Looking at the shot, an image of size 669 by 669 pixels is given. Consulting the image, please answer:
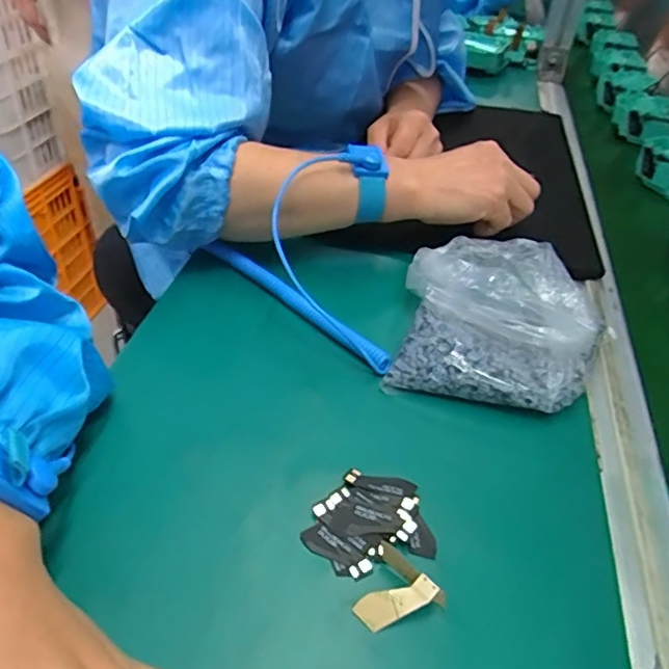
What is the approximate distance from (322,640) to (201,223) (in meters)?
0.273

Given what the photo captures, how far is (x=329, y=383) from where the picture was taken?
371 mm

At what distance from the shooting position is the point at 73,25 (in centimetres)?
94.1

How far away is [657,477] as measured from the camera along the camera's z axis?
33.6cm

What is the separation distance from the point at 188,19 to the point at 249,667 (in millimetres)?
369

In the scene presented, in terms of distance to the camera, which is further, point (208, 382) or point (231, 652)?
point (208, 382)

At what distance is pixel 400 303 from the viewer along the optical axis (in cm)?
43.5

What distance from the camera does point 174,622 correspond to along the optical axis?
0.255 m

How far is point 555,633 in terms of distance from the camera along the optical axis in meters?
0.268

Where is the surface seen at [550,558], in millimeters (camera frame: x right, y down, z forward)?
(110, 114, 296)

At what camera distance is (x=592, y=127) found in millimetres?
865

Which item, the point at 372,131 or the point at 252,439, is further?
the point at 372,131

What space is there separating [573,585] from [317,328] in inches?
8.54

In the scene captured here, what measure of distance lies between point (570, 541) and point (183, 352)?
0.258 meters

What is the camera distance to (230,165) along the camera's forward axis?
383 millimetres

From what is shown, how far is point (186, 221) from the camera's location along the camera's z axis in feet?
1.290

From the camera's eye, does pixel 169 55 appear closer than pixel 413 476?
No

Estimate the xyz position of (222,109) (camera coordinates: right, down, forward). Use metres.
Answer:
(-0.074, -0.149, 0.386)

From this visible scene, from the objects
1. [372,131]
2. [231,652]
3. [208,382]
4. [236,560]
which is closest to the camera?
[231,652]

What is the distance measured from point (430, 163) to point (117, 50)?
0.772 feet

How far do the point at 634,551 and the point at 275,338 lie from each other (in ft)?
0.800

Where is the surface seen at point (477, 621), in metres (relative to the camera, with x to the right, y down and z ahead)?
(0.066, 0.132, 0.268)

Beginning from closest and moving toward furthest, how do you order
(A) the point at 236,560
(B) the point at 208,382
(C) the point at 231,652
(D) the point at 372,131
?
(C) the point at 231,652 < (A) the point at 236,560 < (B) the point at 208,382 < (D) the point at 372,131
